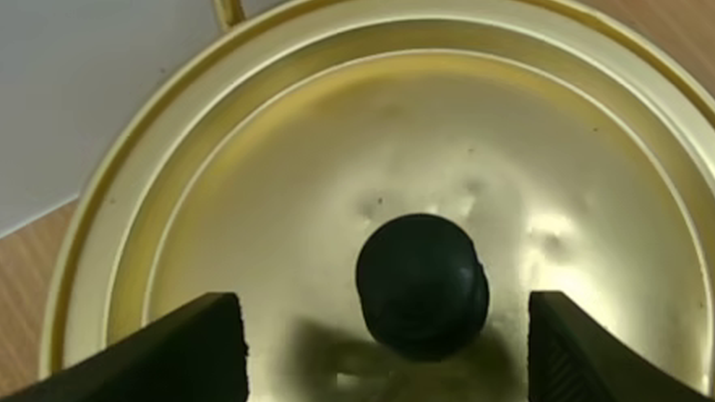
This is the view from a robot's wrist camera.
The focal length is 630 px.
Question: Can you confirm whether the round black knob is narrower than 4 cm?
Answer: yes

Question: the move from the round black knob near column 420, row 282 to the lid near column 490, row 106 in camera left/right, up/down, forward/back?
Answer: right by 1.6 cm / up by 3.7 cm / forward by 4.5 cm

